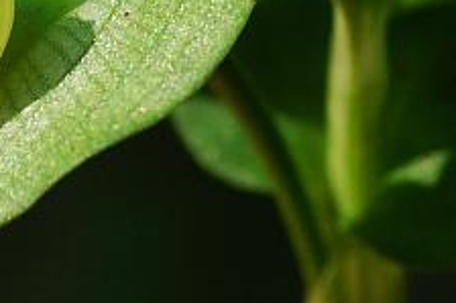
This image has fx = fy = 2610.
(1) Need the closer of the green leaf @ x=39, y=88 and the green stem @ x=275, y=169 to the camera. Tell me briefly.
Solution: the green leaf
(2) How much distance separates the camera from the spot at x=416, y=145 in millimetres? Answer in a sentence.
Solution: It's about 122 mm away.
(3) What's the distance to the spot at x=369, y=234 from the camera position in millimetres? Tell me briefly.
Solution: 119 mm, roughly.
(4) Could you estimate how far the spot at x=43, y=173 is from the camera in millimetres? Answer in a sentence.
Solution: The camera is 89 mm from the spot at x=43, y=173.
(5) distance camera the spot at x=440, y=177
Measure in millimetres. Tell me briefly.
Solution: 119 mm or so.
(6) How far is it from the green stem @ x=275, y=169 over to the spot at x=416, y=145 in millimetres? Tell me briefly.
Solution: About 7 mm, straight-line.
